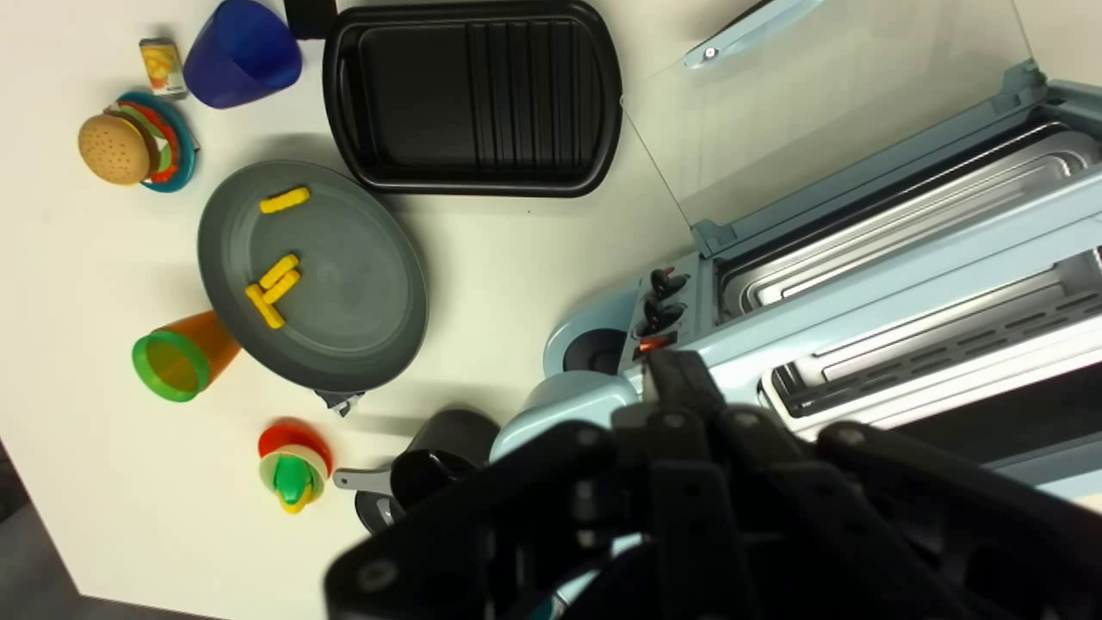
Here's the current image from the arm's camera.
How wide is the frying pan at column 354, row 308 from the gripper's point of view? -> The estimated width of the frying pan at column 354, row 308 is 250 mm.
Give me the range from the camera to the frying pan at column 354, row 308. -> The camera sees the frying pan at column 354, row 308 at a depth of 662 mm.
